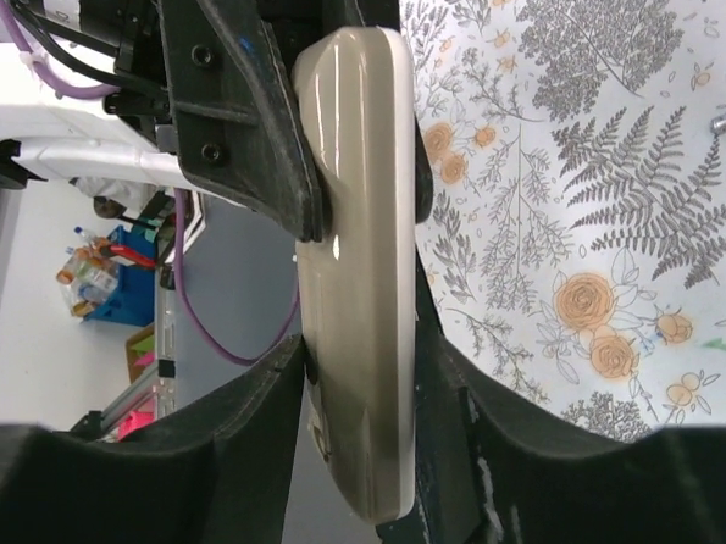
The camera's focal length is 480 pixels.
Input: Check whether the spot at pixel (688,261) lies at a greater depth than the spot at pixel (59,343).
(a) No
(b) Yes
Output: a
Input: Check whether the spot at pixel (161,95) lies at a greater depth than the spot at pixel (339,179).
(a) Yes
(b) No
Output: a
Input: Check whether the spot at pixel (38,103) lies at a greater depth than the spot at pixel (527,200).
(a) Yes
(b) No
Output: b
